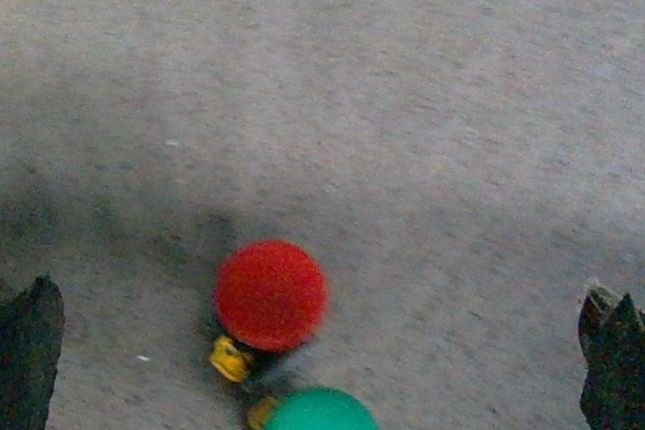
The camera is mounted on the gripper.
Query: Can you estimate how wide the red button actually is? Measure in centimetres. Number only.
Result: 3.7
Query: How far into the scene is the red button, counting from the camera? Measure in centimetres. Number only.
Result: 20.5
